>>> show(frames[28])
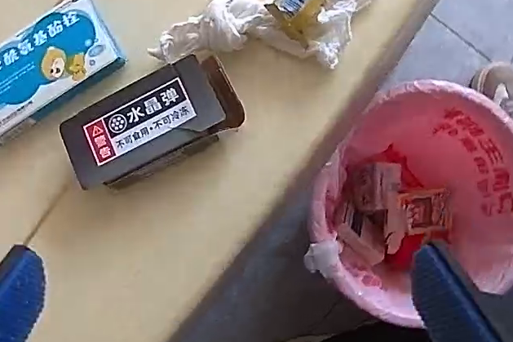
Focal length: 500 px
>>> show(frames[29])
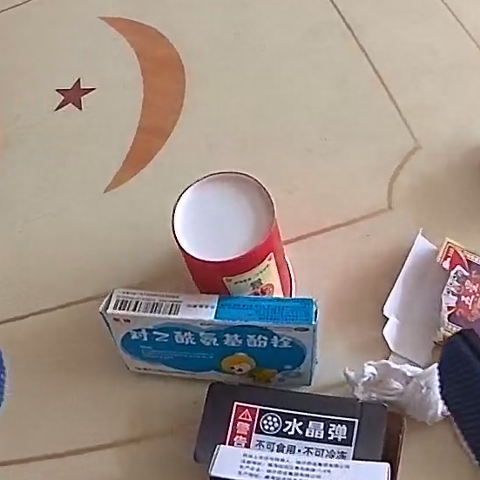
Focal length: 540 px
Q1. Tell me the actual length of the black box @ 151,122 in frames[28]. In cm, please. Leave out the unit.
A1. 11.2

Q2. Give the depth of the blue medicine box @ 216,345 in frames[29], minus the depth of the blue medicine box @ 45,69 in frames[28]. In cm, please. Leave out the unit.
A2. -4.8

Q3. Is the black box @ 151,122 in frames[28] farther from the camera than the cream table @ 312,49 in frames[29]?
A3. no

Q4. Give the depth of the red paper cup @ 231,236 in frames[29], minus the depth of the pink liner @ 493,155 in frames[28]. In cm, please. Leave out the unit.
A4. -27.6

